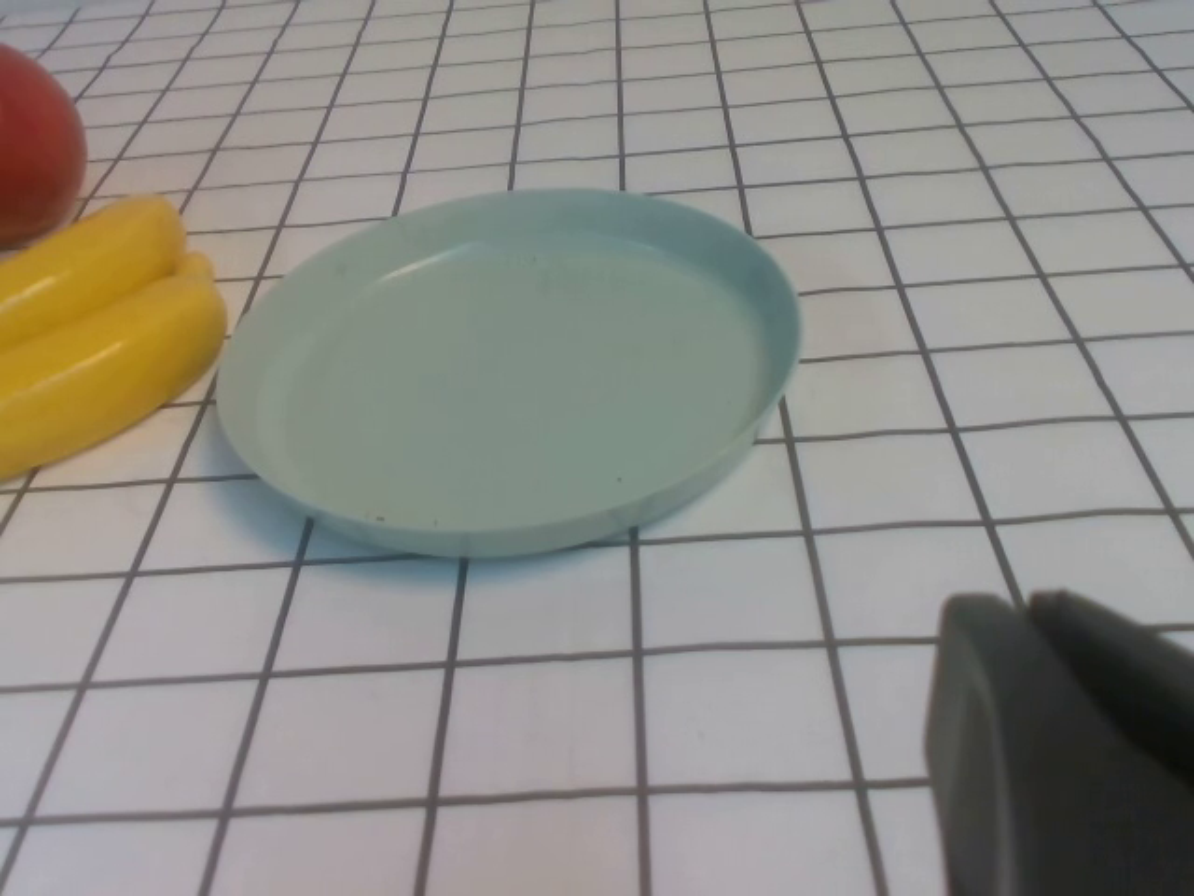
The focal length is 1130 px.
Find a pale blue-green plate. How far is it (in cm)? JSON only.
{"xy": [499, 374], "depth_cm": 38.6}
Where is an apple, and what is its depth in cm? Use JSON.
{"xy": [43, 144], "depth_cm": 42.0}
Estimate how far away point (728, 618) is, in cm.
29.8
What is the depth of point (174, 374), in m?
0.383
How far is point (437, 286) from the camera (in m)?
0.433
